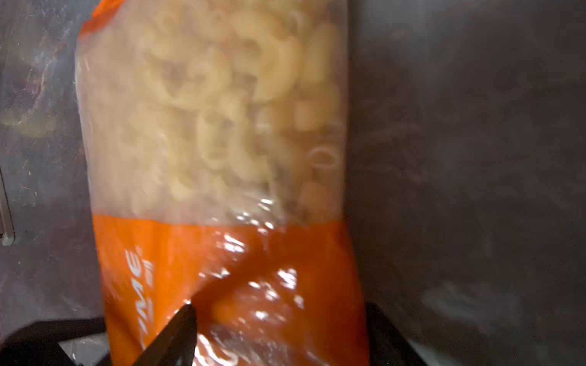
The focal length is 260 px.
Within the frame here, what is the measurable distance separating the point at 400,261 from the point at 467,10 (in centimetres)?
8.0

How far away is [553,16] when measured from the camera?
0.244 ft

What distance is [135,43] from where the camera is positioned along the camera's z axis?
0.090 metres

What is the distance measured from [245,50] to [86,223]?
0.245 metres

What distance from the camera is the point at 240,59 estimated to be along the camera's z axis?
76 mm

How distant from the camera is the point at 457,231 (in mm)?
90

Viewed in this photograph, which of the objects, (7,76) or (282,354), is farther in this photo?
(7,76)

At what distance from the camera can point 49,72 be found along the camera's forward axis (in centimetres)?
24.6

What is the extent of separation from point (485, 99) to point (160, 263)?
0.403ft

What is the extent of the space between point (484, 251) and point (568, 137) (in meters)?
0.037

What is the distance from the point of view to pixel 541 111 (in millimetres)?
77

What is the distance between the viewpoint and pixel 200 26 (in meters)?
0.078

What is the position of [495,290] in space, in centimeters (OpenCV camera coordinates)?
(6.2, 3.1, 8.6)

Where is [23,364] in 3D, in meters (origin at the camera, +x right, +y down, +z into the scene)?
(-0.179, 0.113, 0.162)

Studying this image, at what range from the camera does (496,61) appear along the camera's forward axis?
0.081 m

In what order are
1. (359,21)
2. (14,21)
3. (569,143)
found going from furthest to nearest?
1. (14,21)
2. (359,21)
3. (569,143)

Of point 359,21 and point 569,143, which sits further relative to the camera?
point 359,21

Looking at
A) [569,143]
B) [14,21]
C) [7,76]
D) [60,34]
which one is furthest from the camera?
[7,76]

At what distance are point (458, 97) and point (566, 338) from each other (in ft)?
0.229

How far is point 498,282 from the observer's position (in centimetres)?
8.5

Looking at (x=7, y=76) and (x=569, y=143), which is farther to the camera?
(x=7, y=76)

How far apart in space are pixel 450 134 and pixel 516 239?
34 mm

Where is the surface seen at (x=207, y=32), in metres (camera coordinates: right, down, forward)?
(-0.027, -0.044, 0.077)
